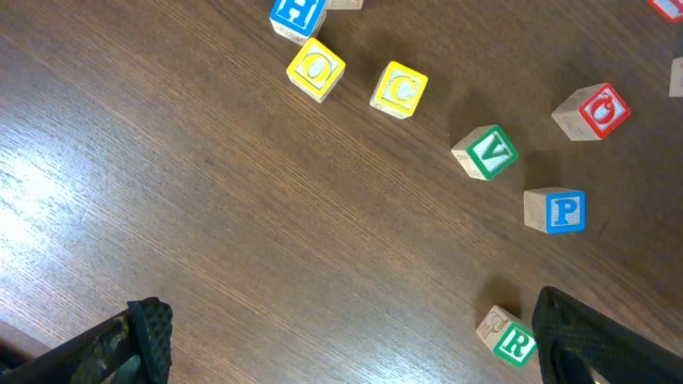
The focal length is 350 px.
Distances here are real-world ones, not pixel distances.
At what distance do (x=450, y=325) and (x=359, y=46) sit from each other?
24.4 centimetres

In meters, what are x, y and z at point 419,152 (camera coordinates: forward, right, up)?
(0.280, 0.063, 0.033)

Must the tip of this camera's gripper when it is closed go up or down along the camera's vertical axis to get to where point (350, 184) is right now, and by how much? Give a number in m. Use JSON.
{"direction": "up", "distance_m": 0.041}

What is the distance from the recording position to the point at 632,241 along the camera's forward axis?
29.6cm

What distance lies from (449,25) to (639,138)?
18.6 cm

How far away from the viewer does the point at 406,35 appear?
26.9cm

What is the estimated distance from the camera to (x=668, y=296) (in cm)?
30.3

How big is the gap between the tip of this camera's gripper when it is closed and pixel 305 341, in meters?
0.222

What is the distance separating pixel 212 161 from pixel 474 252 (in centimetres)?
22.7

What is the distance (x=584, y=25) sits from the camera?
274 millimetres

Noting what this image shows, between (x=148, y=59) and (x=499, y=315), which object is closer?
(x=148, y=59)

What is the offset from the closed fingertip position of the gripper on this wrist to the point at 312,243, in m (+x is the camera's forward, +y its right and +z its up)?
(0.189, -0.023, -0.008)

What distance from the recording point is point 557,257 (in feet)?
0.966

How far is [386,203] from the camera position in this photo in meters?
0.283

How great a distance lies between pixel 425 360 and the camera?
300 millimetres

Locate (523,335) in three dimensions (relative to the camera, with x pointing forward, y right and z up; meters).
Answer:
(0.091, 0.048, -0.038)

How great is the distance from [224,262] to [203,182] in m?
0.067

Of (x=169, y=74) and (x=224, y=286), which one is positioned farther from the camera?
(x=224, y=286)

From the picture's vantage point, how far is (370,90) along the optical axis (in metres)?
0.273

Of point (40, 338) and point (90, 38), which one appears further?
point (40, 338)

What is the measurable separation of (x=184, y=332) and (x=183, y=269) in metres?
0.055

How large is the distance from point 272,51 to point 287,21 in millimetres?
36

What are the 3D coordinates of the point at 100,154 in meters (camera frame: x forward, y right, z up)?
(0.269, -0.189, 0.031)

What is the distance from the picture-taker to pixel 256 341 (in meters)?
0.292

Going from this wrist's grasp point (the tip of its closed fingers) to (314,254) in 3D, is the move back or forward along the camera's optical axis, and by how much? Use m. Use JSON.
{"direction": "forward", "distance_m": 0.190}
